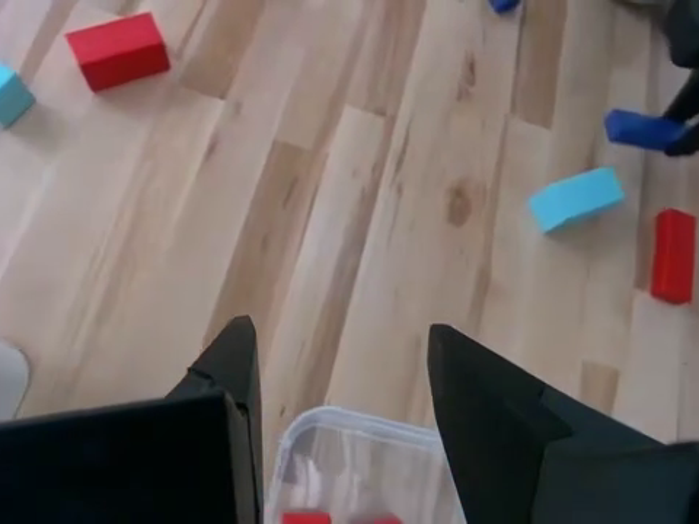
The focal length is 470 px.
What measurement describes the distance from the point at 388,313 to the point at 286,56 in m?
0.222

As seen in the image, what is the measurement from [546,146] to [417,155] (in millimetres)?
118

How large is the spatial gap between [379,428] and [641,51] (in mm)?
433

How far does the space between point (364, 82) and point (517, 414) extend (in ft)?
1.192

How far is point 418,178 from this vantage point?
37.2 cm

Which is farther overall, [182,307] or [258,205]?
[258,205]

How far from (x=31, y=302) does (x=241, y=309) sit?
0.131 meters

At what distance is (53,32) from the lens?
348 millimetres

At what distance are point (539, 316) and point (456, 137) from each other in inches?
6.19

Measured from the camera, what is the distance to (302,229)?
342 millimetres

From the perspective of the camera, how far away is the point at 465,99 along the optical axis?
0.401m

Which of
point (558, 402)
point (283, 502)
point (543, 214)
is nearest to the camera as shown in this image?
point (558, 402)

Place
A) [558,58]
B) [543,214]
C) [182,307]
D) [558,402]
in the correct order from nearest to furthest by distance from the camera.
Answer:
[558,402], [182,307], [543,214], [558,58]

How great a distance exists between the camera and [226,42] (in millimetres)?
374

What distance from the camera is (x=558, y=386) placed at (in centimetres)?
34.5

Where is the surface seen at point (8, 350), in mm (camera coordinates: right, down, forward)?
(-196, 51, 264)

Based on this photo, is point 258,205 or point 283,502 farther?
point 258,205

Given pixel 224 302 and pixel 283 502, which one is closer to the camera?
pixel 283 502

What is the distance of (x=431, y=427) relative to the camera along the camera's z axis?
1.049 ft

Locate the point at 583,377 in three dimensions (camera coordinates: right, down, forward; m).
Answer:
(0.174, 0.086, 0.351)

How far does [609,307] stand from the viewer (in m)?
0.371

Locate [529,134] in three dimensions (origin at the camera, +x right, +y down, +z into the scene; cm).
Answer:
(15.3, -10.8, 40.4)

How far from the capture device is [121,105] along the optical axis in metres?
0.342
